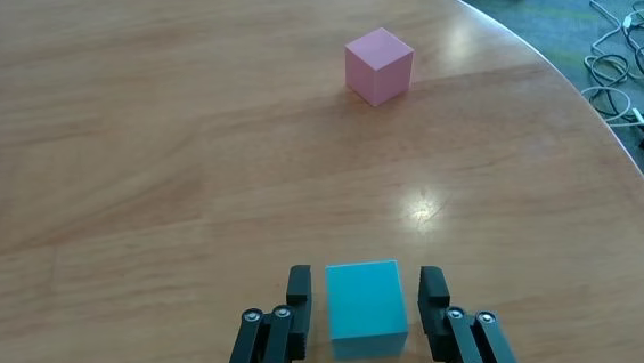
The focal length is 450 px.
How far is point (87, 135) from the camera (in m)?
0.274
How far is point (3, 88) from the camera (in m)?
0.302
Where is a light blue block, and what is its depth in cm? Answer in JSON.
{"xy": [366, 309], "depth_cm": 17.2}
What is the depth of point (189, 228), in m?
0.232
